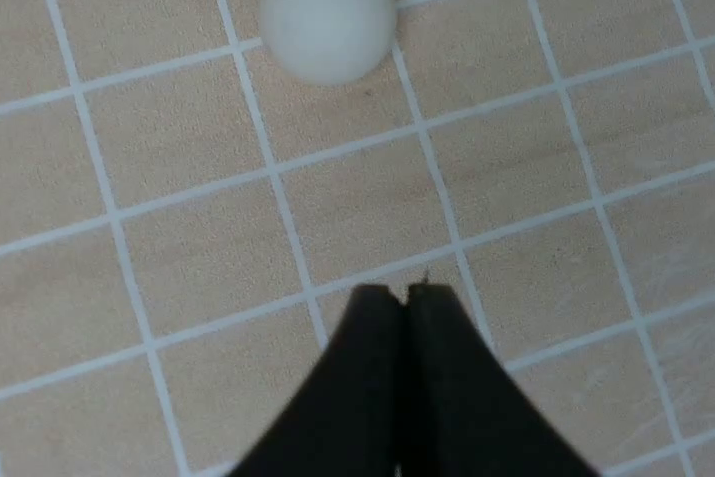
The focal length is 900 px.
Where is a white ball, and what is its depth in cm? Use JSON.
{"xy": [327, 5], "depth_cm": 24.7}
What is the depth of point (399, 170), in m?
0.279
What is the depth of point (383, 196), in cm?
27.7
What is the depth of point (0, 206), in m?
0.259
